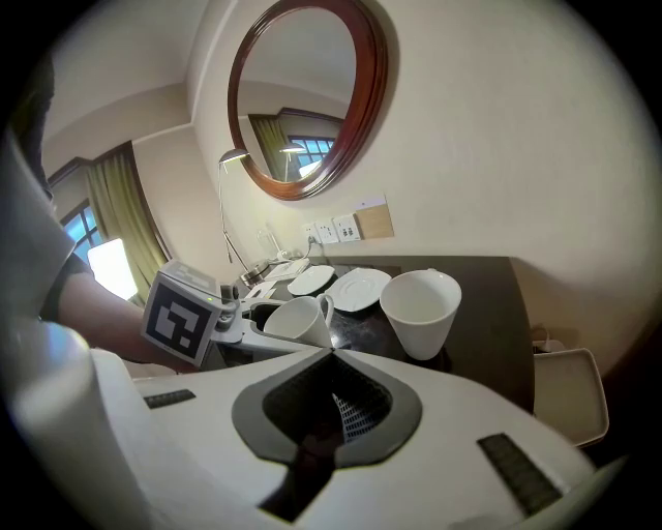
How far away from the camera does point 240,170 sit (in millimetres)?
735

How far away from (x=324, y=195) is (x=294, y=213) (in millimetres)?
204

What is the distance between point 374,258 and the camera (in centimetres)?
47.4

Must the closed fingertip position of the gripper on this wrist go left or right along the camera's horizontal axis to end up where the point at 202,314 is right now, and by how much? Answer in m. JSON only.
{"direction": "left", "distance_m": 0.099}

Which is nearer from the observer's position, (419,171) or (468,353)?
(468,353)

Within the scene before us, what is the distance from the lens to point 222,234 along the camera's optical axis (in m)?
1.207

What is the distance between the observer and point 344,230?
510 millimetres

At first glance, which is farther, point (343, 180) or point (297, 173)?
point (297, 173)

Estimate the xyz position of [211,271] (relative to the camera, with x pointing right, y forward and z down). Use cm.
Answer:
(-104.8, 113.5, 3.4)

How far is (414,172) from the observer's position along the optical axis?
11.65 inches

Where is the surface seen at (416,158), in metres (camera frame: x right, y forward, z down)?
(0.180, 0.276, -0.238)

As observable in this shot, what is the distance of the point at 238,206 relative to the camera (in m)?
0.989

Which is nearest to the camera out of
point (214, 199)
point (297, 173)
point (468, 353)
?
point (468, 353)

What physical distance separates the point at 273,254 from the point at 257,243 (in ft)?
0.997

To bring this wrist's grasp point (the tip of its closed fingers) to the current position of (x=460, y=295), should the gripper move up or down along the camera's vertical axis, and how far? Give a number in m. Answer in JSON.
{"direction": "up", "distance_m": 0.026}

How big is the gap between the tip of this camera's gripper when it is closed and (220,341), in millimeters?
92

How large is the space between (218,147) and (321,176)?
0.976 metres

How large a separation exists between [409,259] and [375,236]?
120mm

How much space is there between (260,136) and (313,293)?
6.339ft

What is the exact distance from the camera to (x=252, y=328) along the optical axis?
14.8 cm

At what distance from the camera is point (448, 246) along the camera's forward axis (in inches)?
13.03

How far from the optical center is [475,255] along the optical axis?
0.292 meters

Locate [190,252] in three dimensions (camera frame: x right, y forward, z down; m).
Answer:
(-1.170, 1.008, -0.129)

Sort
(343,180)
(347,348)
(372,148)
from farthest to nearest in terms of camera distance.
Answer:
(343,180)
(372,148)
(347,348)

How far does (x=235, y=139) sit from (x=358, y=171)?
71.2 cm

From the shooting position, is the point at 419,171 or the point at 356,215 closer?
the point at 419,171

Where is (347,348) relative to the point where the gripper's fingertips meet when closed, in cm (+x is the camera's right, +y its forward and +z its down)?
(2.8, 12.6, 7.6)
